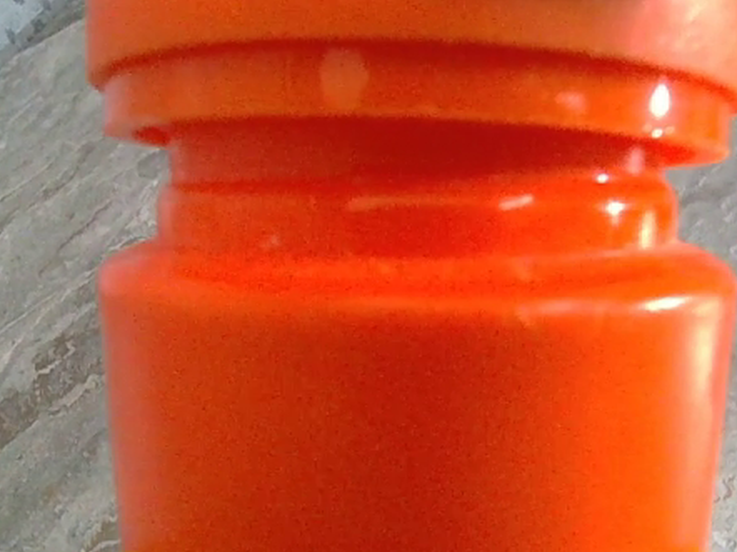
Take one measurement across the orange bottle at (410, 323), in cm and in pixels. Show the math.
Real size ≈ 5.1 cm
Endpoints: (104, 323), (732, 323)
Size in pixels = 732 - 104 = 628 px
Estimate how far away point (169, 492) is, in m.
0.05
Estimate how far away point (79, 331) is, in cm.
36.1
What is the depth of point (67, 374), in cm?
34.5
